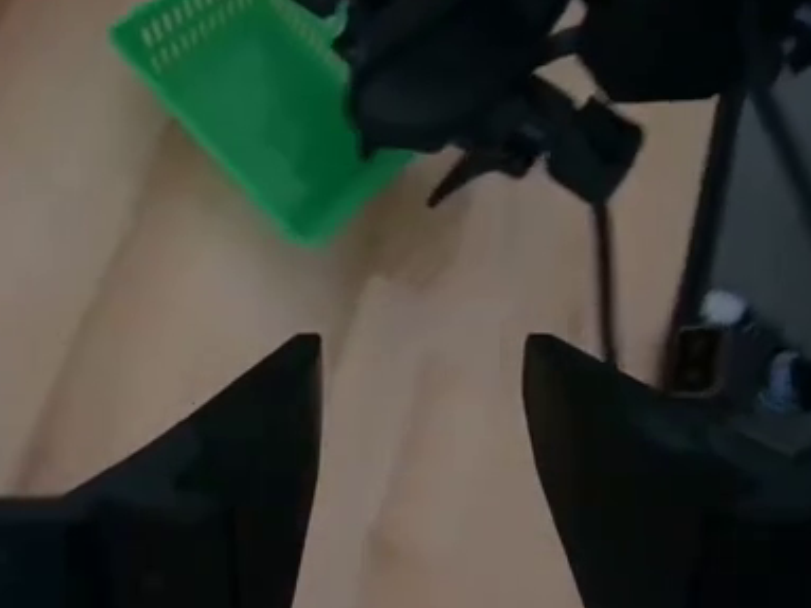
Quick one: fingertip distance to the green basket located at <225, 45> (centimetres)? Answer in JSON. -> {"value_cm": 35.2}
